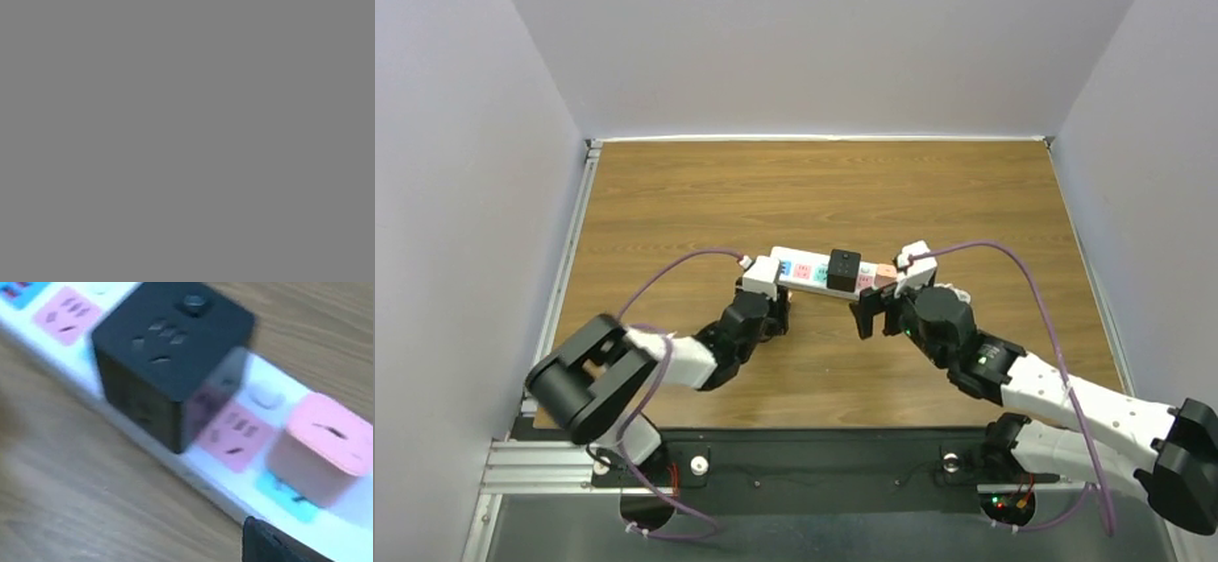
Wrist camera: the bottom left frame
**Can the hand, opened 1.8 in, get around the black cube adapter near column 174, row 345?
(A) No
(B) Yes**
(A) No

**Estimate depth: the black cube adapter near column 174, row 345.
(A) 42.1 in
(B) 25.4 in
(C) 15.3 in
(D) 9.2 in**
(D) 9.2 in

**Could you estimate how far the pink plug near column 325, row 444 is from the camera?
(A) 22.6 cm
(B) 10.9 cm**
(A) 22.6 cm

